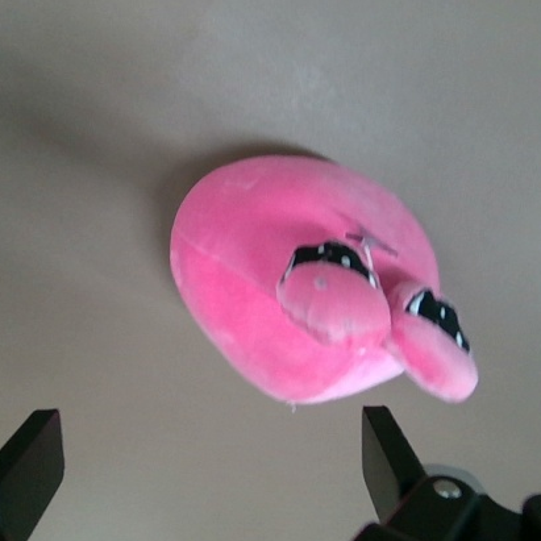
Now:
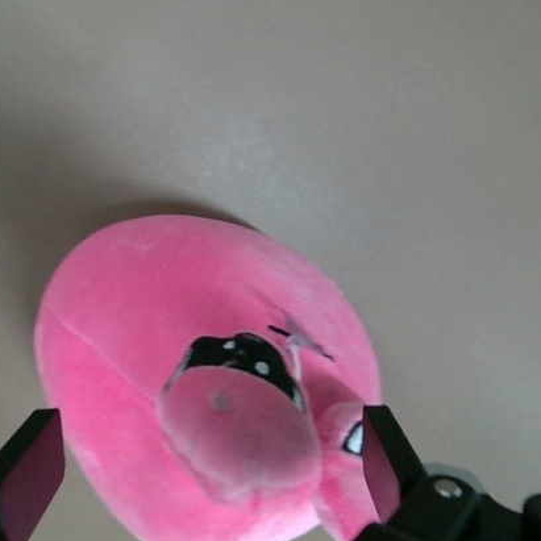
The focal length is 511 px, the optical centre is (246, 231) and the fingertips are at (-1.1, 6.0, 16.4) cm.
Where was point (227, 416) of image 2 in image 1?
[326, 292]
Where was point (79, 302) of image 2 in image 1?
[204, 230]
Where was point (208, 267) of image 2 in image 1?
[297, 195]
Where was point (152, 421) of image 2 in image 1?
[272, 305]
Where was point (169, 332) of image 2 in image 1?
[275, 245]
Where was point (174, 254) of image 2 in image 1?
[270, 188]
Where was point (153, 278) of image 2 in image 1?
[257, 208]
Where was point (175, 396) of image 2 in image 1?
[290, 284]
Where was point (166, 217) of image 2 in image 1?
[258, 159]
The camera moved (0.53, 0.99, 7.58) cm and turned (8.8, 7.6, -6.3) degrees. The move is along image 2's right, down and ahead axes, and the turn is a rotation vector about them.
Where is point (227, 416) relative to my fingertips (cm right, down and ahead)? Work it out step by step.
Match in image 1: (326, 292)
Lens distortion: small
Corrected for the turn = (326, 292) rotated by (-8.8, -7.6, 6.3) degrees = (247, 377)
Disparity in y = 377 - 416 = -39 px
Pixels from centre = 377 - 231 = 146 px
Depth = (focal length × move down - pixels from centre × move ahead) / disparity = (511 × 0.99 - 146 × 7.58) / (-39) = (505.89 - 1106.68) / (-39) = -600.79 / (-39) = 15.4 cm
Right of the camera = (x - centre x) × depth / focal length = (227 - 246) × 15.4 / 511 = -0.6 cm
Down from the camera = (y - centre y) × depth / focal length = (416 - 231) × 15.4 / 511 = 5.6 cm
Offset = (right, down, depth) - fingertips = (-0.6, 5.6, 15.4) - (-1.1, 6.0, 16.4) = (0.5, -0.4, -1.0) cm
Between the fingers? yes
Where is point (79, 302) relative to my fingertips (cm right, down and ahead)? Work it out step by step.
Match in image 1: (204, 230)
Lens distortion: small
Corrected for the turn = (204, 230) rotated by (-8.8, -7.6, 6.3) degrees = (130, 301)
Disparity in x = 130 - 79 = 51 px
Pixels from centre = 130 - 246 = -116 px
Depth = (focal length × move right - pixels from centre × move ahead) / disparity = (511 × 0.53 - (-116) × 7.58) / 51 = (270.83 - (-879.28)) / 51 = 1150.11 / 51 = 22.6 cm
Right of the camera = (x - centre x) × depth / focal length = (79 - 246) × 22.6 / 511 = -7.4 cm
Down from the camera = (y - centre y) × depth / focal length = (302 - 231) × 22.6 / 511 = 3.1 cm
Offset = (right, down, depth) - fingertips = (-7.4, 3.1, 22.6) - (-1.1, 6.0, 16.4) = (-6.3, -2.9, 6.2) cm
Between the fingers? no
